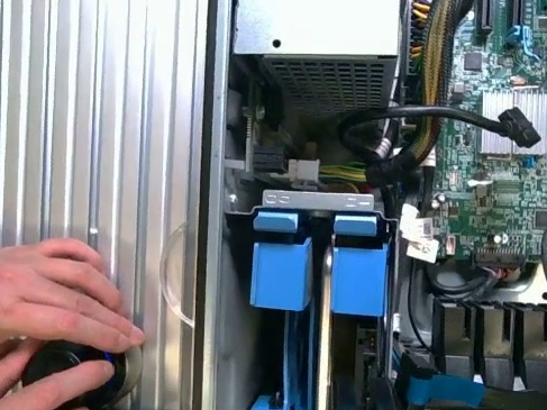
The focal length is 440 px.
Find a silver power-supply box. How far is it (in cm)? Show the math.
Position in the image: (319, 11)
Edges: (236, 33), (399, 33)
Size in pixels = 399 - 236 = 163 px
True size ≈ 6.2 cm
Distance from the camera = focal length · true size / size in pixels = 440 · 6.2 / 163 = 16.7 cm
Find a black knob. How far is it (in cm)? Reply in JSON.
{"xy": [58, 355], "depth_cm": 30.1}
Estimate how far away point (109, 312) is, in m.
0.320
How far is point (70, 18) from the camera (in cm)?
35.8
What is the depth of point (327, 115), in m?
0.258
